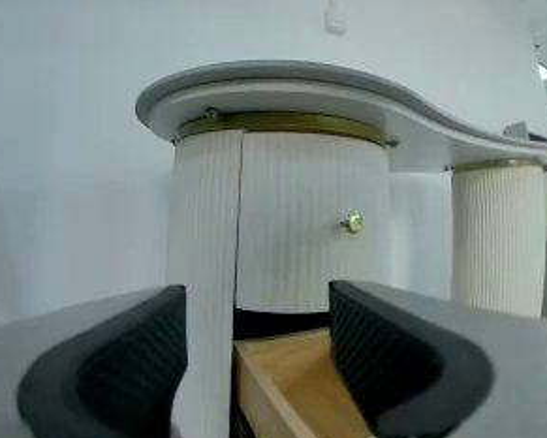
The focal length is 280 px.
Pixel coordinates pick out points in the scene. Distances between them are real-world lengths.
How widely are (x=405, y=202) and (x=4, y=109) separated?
4.724 ft

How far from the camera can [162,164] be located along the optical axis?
2.584 feet

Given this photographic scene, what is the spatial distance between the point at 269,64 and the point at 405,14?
138.2 centimetres

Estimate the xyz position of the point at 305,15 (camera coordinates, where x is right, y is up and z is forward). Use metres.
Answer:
(0.143, 0.783, 0.919)

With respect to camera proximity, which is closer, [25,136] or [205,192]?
[205,192]

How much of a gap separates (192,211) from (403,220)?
984 millimetres

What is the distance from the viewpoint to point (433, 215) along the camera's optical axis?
116.3 cm

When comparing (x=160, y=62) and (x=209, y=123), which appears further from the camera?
(x=160, y=62)

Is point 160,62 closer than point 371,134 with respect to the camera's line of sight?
No

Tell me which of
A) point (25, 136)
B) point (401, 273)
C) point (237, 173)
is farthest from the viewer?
point (401, 273)

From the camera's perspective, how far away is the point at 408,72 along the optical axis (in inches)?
42.98

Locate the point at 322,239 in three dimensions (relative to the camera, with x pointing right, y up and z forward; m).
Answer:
(0.050, -0.022, 0.299)

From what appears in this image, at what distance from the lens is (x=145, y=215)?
78.0 centimetres

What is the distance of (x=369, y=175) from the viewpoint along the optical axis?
33.2 cm

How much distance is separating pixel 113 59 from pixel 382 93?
2.753ft

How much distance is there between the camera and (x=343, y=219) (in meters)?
0.306

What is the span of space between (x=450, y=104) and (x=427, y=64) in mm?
220

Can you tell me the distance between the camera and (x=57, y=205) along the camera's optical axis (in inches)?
27.14

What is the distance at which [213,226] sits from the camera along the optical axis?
31.0 cm

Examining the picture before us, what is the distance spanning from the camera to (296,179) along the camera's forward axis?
0.300 m

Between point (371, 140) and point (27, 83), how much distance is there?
961 millimetres

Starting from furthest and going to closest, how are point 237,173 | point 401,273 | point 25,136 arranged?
1. point 401,273
2. point 25,136
3. point 237,173

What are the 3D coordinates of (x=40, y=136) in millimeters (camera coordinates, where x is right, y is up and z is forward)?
(-682, 202, 650)
